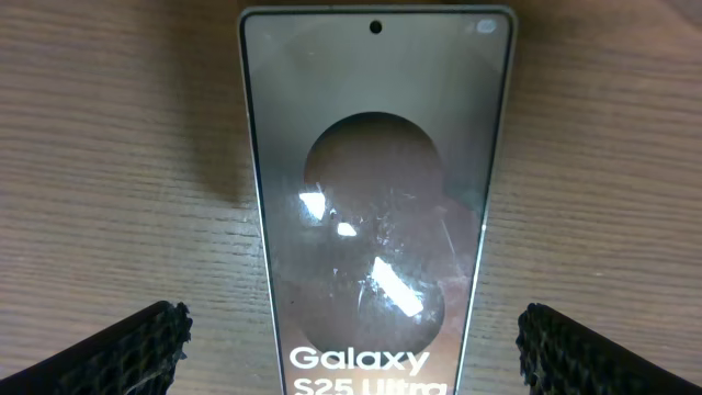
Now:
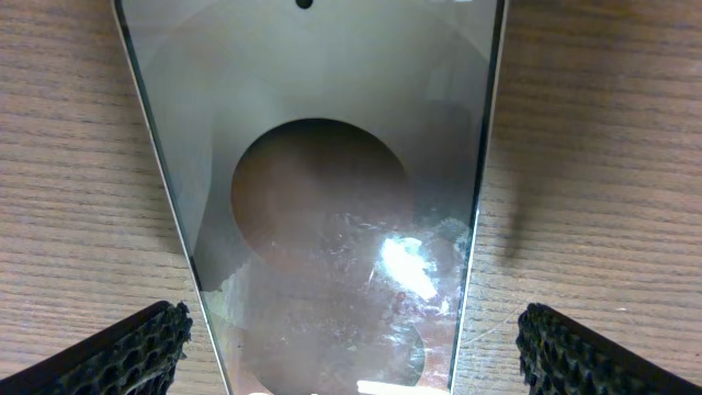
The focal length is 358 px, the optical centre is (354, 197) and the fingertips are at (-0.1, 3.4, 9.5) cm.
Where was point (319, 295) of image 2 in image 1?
[364, 254]
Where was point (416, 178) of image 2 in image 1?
[445, 160]
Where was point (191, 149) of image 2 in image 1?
[278, 134]
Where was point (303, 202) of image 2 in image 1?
[359, 177]
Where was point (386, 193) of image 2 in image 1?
[422, 171]
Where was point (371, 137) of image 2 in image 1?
[416, 127]
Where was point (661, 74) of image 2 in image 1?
[619, 87]
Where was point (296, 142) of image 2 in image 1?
[359, 129]
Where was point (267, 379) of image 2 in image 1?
[312, 334]
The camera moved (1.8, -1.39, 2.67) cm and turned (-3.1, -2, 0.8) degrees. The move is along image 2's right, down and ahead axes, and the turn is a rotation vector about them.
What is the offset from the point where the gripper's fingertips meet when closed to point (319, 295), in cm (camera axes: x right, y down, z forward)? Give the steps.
Same point in image 1: (364, 254)
Lens distortion: small
Corrected for the turn = (364, 254) rotated by (3.1, 2, -0.8) degrees = (377, 234)
Disparity in y = 234 - 295 = -61 px
Pixels from centre = 234 - 197 = 37 px
Depth = (focal length * move down - pixels from centre * move ahead) / disparity = (358 * (-1.39) - 37 * 2.67) / (-61) = (-497.62 - 98.79) / (-61) = -596.41 / (-61) = 9.8 cm
Right of the camera = (x - centre x) * depth / focal length = (319 - 354) * 9.8 / 358 = -1.0 cm
Down from the camera = (y - centre y) * depth / focal length = (295 - 197) * 9.8 / 358 = 2.7 cm
From the fingertips = (right, down, depth) - fingertips = (-1.0, 2.7, 9.8) - (-0.1, 3.4, 9.5) = (-0.9, -0.7, 0.3) cm
Between the fingers? maybe
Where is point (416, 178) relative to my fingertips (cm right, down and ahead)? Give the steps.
Same point in image 1: (445, 160)
Lens distortion: small
Corrected for the turn = (445, 160) rotated by (3.1, 2, -0.8) degrees = (458, 138)
Disparity in x = 458 - 416 = 42 px
Pixels from centre = 458 - 354 = 104 px
Depth = (focal length * move right - pixels from centre * move ahead) / disparity = (358 * 1.8 - 104 * 2.67) / 42 = (644.4 - 277.68) / 42 = 366.72 / 42 = 8.7 cm
Right of the camera = (x - centre x) * depth / focal length = (416 - 354) * 8.7 / 358 = 1.5 cm
Down from the camera = (y - centre y) * depth / focal length = (178 - 197) * 8.7 / 358 = -0.5 cm
From the fingertips = (right, down, depth) - fingertips = (1.5, -0.5, 8.7) - (-0.1, 3.4, 9.5) = (1.6, -3.9, -0.8) cm
Between the fingers? no
